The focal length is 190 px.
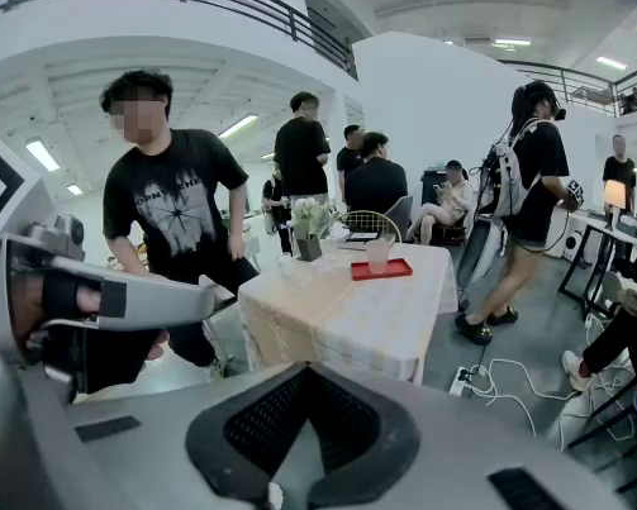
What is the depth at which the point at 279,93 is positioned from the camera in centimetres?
242.3

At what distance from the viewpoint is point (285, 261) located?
68.2cm

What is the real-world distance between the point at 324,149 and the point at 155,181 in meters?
1.254

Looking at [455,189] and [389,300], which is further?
[455,189]

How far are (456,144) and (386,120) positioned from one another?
1204 mm

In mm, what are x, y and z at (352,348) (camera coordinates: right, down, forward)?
(72, 194, 368)

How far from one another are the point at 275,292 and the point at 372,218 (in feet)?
3.039

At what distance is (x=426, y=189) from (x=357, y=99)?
206.9 cm

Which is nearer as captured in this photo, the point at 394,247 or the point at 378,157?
the point at 394,247

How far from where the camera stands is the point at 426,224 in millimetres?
1951

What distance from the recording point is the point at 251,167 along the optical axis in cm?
432.5

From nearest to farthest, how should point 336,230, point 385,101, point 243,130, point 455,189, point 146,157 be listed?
point 146,157, point 336,230, point 455,189, point 385,101, point 243,130

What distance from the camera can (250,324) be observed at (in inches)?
25.65

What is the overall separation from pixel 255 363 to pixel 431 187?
2806 mm

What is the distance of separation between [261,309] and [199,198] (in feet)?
1.599

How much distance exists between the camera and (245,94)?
2.237 meters

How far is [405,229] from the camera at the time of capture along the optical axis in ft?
4.670

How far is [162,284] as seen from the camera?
0.085 metres

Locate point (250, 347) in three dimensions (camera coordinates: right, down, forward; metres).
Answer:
(-0.284, 0.385, 0.718)

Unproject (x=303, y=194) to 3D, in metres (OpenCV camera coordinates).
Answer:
(-0.128, -0.520, 1.589)

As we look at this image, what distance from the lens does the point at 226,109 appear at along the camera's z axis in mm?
2507

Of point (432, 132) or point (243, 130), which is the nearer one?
point (432, 132)

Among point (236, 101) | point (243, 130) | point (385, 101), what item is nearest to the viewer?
point (236, 101)
